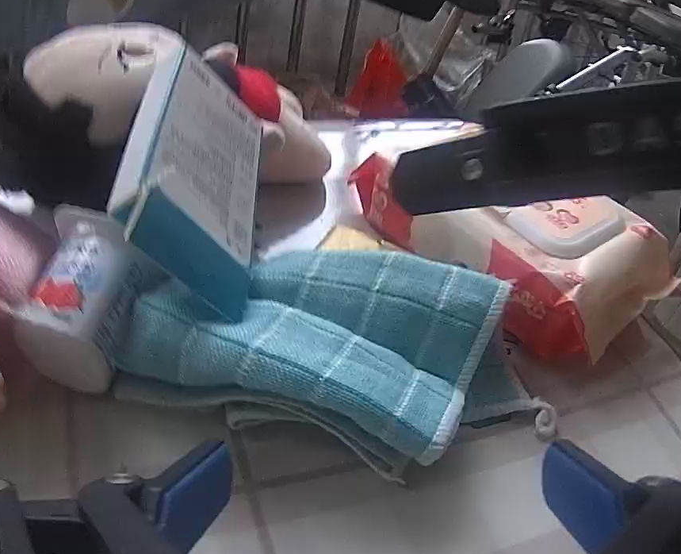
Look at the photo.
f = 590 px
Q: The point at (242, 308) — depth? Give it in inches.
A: It's about 10 in away.
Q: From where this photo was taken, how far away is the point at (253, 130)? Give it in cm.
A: Roughly 32 cm.
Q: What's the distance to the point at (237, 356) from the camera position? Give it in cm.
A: Looks like 23 cm.
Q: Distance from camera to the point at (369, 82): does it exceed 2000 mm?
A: no
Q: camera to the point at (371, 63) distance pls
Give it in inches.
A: I'd estimate 47 in.
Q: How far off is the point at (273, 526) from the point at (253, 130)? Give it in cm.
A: Around 21 cm.
